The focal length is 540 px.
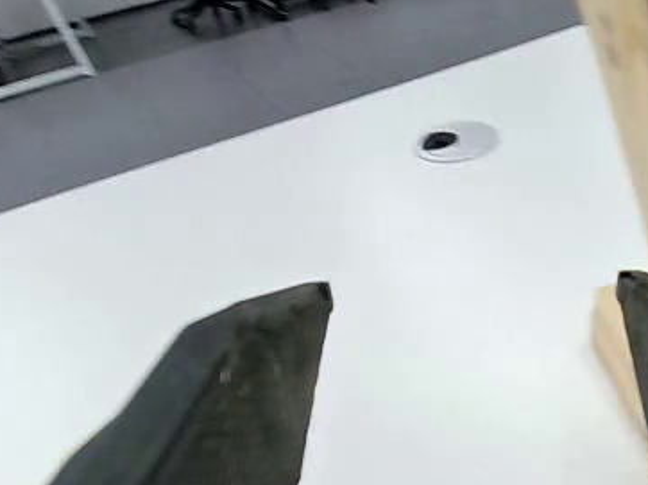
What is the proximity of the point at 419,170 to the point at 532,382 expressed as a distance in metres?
0.184

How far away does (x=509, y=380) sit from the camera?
0.193 meters

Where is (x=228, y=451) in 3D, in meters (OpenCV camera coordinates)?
(-0.011, 0.024, 0.066)

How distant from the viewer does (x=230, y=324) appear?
0.248ft

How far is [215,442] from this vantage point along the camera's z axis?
0.209 feet

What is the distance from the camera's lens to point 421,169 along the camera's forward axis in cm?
34.5

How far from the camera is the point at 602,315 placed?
0.634ft

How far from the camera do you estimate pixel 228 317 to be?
3.08 inches

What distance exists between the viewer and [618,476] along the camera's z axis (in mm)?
152

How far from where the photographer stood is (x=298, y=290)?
3.69 inches

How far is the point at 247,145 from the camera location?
0.427 metres

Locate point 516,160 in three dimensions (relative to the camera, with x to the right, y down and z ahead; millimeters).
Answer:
(120, -53, 327)

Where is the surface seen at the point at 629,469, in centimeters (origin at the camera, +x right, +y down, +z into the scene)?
(9.5, 7.2, 15.2)
